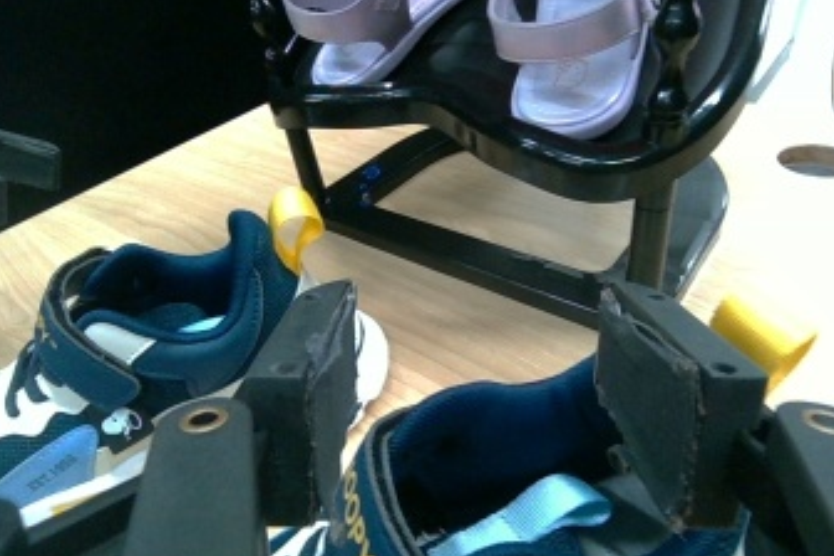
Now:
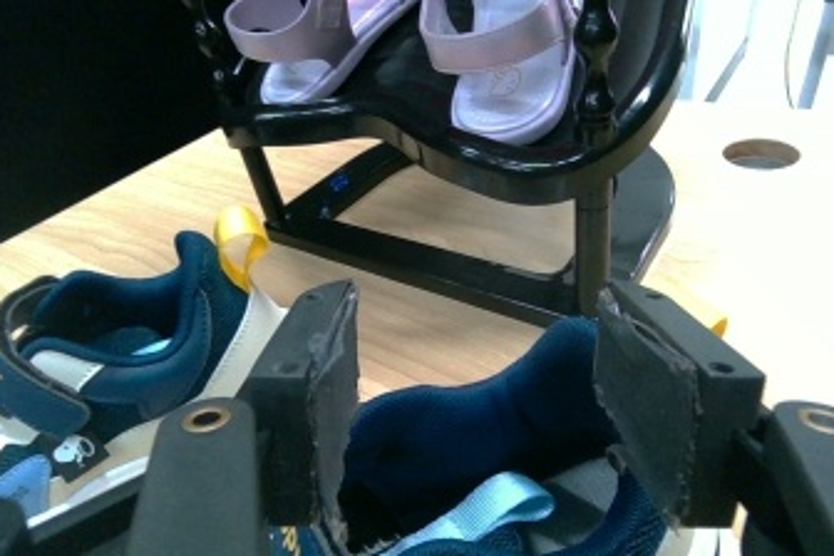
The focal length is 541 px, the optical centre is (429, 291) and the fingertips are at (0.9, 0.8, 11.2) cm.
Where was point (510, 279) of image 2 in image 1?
[553, 275]
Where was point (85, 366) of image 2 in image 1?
[138, 340]
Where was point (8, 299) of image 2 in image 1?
[63, 268]
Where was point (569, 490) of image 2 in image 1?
[620, 495]
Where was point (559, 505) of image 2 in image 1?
[616, 511]
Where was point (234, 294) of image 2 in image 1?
[285, 276]
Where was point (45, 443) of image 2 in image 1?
[94, 413]
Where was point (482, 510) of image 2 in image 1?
[535, 511]
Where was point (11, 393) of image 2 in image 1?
[64, 362]
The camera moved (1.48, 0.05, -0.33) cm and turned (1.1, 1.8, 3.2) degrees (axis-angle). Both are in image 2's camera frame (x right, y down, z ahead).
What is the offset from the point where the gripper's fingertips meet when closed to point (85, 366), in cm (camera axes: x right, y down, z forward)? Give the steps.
In image 1: (138, 340)
Lens distortion: small
Without the rotation = (138, 340) rotated by (-1.1, -1.8, -3.2) degrees = (119, 368)
Shift in x = 119 − 85 = 34 px
Pixels from centre = 119 − 429 = -310 px
Depth = (focal length × move right − pixels from centre × move ahead) / shift = (541 × 1.48 − (-310) × (-0.33)) / 34 = (800.68 − 102.3) / 34 = 698.38 / 34 = 20.5 cm
Right of the camera = (x − centre x) × depth / focal length = (85 − 429) × 20.5 / 541 = -13.0 cm
Down from the camera = (y − centre y) × depth / focal length = (366 − 291) × 20.5 / 541 = 2.8 cm
Offset = (right, down, depth) − fingertips = (-13.0, 2.8, 20.5) − (0.9, 0.8, 11.2) = (-13.9, 2.0, 9.3) cm
Would closing now pinch that exact spot? no
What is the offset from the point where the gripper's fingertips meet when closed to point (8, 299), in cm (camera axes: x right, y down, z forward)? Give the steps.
In image 1: (63, 268)
Lens distortion: small
Without the rotation = (63, 268) rotated by (-1.1, -1.8, -3.2) degrees = (37, 299)
Shift in x = 37 − 8 = 29 px
Pixels from centre = 37 − 429 = -392 px
Depth = (focal length × move right − pixels from centre × move ahead) / shift = (541 × 1.48 − (-392) × (-0.33)) / 29 = (800.68 − 129.36) / 29 = 671.32 / 29 = 23.1 cm
Right of the camera ≈ -18.2 cm
Down from the camera ≈ 0.3 cm
Offset = (right, down, depth) − fingertips = (-18.2, 0.3, 23.1) − (0.9, 0.8, 11.2) = (-19.1, -0.5, 11.9) cm
Would closing now pinch that exact spot? no
